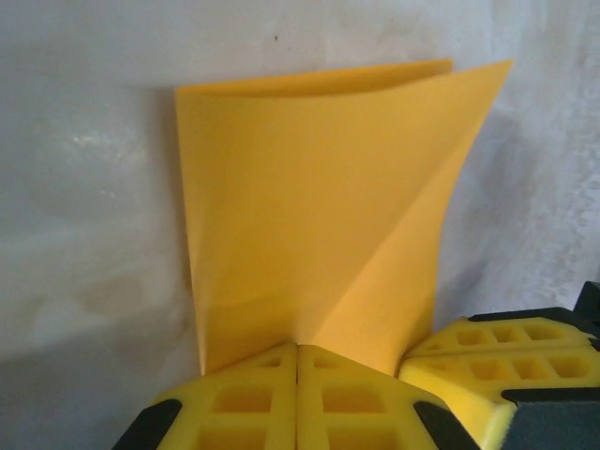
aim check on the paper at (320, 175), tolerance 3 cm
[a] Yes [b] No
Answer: b
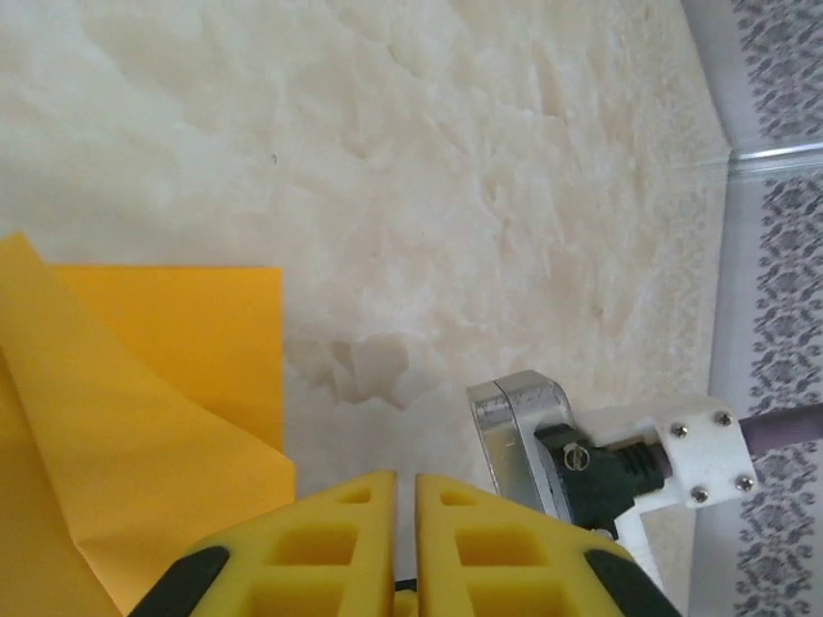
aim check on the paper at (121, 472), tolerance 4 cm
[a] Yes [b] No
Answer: b
